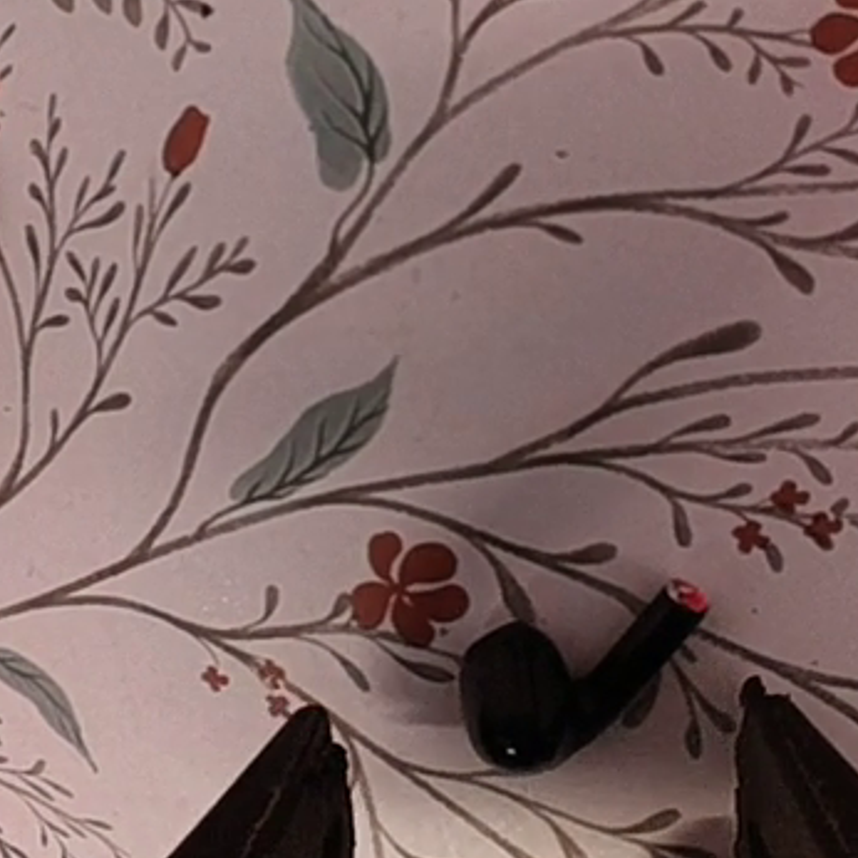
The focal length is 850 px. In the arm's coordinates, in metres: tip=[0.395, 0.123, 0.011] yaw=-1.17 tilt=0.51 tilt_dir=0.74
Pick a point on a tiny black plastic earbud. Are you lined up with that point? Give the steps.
Tiny black plastic earbud: pixel (531, 712)
Where the gripper would land: (542, 742)
Gap right in the image ≈ 0.000 m
Gap up in the image ≈ 0.007 m
Image right, in the arm's axes = (cos(yaw), sin(yaw)) = (cos(-1.17), sin(-1.17)) = (0.390, -0.921)
Image up, in the arm's axes = (-sin(yaw), cos(yaw)) = (0.921, 0.390)
Move = gap right * image right + gap up * image up = 0.000 * (0.390, -0.921) + 0.007 * (0.921, 0.390) = (0.006, 0.003) m
New position = tip + move = (0.395, 0.123) + (0.006, 0.003) = (0.401, 0.126) m
Length of the move = sqrt(0.006^2 + 0.003^2) = 0.007 m
Lined up (within 0.02 m)? 0.007 < 0.02, so yes
